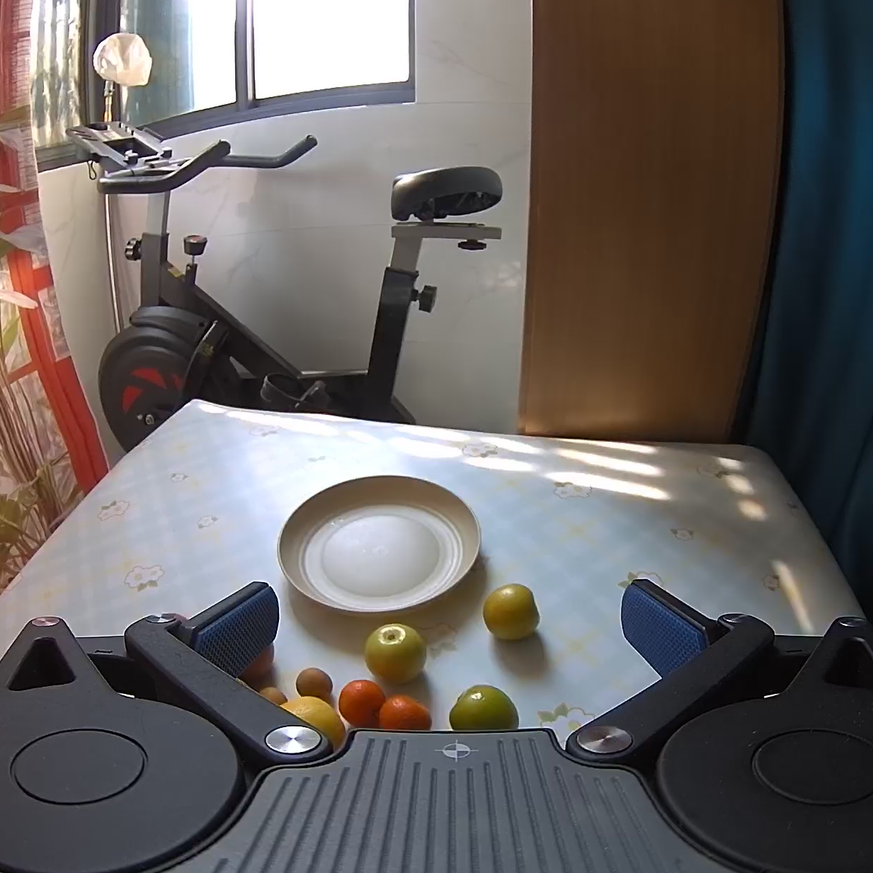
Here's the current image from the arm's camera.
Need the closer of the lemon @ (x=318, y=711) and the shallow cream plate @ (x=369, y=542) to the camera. The lemon is in front.
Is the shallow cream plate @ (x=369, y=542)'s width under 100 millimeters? No.
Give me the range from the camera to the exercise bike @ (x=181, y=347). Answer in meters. Somewhere near 1.086 meters.
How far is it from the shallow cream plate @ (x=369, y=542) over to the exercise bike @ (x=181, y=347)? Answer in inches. Approximately 33.4 inches.
